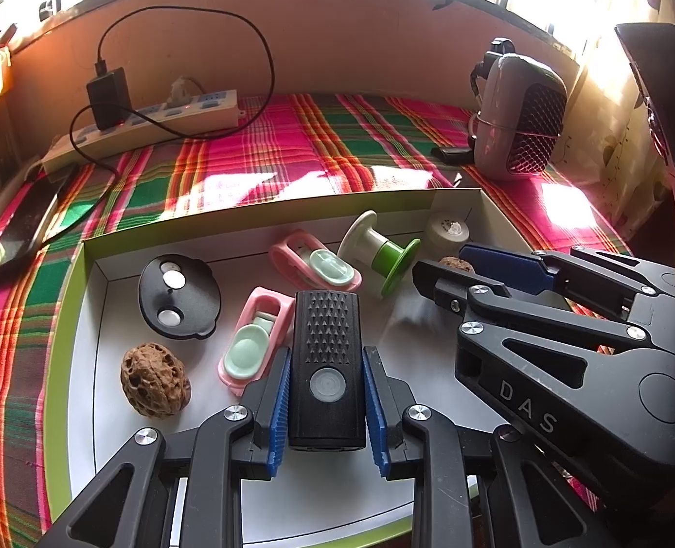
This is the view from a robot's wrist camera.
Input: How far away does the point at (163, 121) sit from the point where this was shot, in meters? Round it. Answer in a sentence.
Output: The camera is separated from the point at (163, 121) by 0.24 meters.
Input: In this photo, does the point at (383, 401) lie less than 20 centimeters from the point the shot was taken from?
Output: Yes.
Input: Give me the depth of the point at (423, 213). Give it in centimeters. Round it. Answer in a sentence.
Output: The point at (423, 213) is at a depth of 18 centimeters.
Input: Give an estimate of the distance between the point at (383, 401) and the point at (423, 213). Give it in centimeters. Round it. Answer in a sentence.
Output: Measured point to point, the point at (383, 401) and the point at (423, 213) are 13 centimeters apart.
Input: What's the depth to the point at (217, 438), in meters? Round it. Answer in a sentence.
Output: The point at (217, 438) lies at roughly 0.06 meters from the camera.
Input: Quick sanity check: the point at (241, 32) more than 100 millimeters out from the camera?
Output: Yes.
